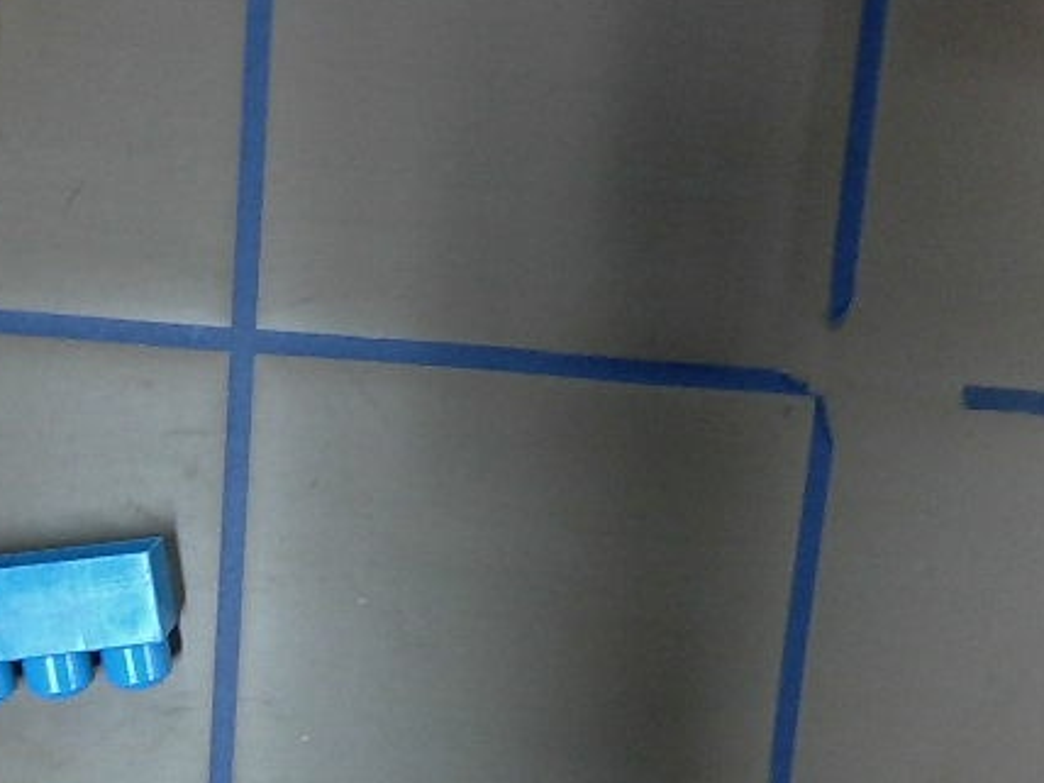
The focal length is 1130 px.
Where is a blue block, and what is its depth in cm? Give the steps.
Position in the image: (47, 608)
Edge pixels: (38, 552), (54, 695)
Apparent size = √((54 − 38)² + (695 − 552)²) = 144 px
Real size ≈ 5.9 cm
Depth = focal length × real size / apparent size = 1130 × 5.9 / 144 = 46.3 cm
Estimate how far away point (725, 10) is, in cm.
44.3
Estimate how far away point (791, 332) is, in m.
0.462
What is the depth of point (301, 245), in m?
0.453
